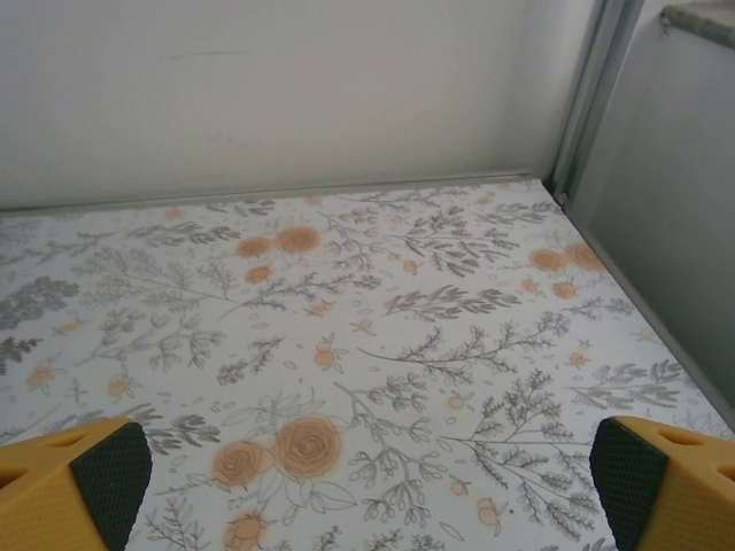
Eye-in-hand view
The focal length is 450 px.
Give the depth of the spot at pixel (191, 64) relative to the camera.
Roughly 0.436 meters.
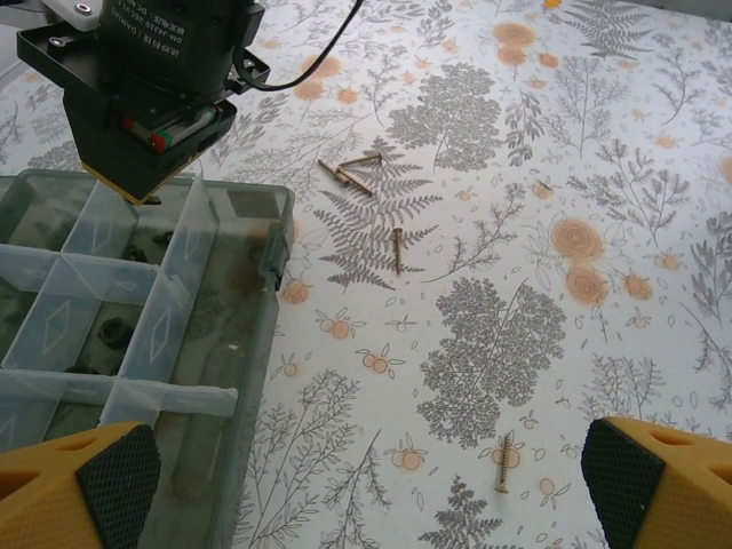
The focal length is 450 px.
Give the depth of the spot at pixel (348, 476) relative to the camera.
Roughly 0.263 meters.
